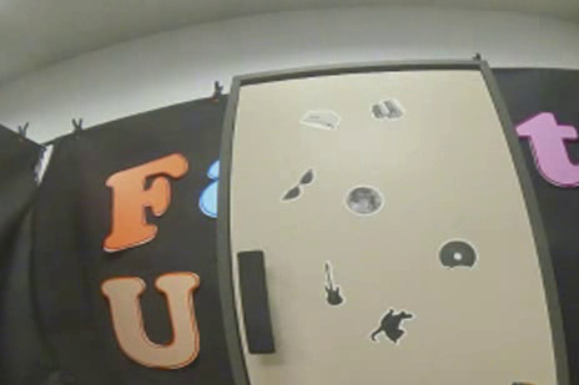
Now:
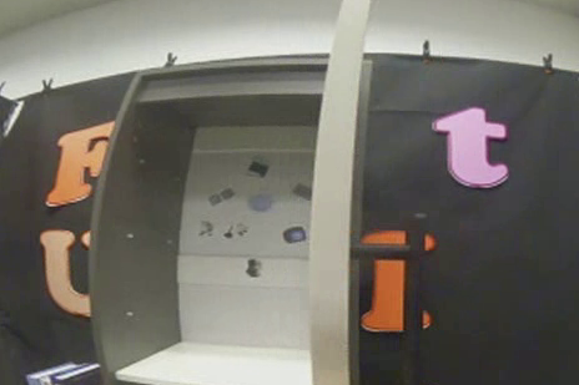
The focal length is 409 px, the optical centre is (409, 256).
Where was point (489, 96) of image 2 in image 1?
[549, 101]
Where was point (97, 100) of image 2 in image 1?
[138, 138]
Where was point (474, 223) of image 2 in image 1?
[574, 221]
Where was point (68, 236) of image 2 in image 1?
[136, 282]
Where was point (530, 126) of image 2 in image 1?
out of view
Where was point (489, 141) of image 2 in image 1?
[566, 142]
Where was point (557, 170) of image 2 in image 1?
out of view
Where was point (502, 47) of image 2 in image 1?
[521, 62]
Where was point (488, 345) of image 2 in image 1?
out of view
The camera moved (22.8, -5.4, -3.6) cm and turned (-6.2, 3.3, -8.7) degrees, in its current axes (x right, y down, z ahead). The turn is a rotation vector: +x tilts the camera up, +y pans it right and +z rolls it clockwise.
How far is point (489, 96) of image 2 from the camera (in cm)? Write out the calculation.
Same point in image 1: (549, 101)
Lens distortion: too large to triangulate
Estimated depth ≈ 117.0 cm
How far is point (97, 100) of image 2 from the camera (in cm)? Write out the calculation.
Same point in image 1: (138, 138)
Lens distortion: too large to triangulate
Estimated depth ≈ 94.4 cm
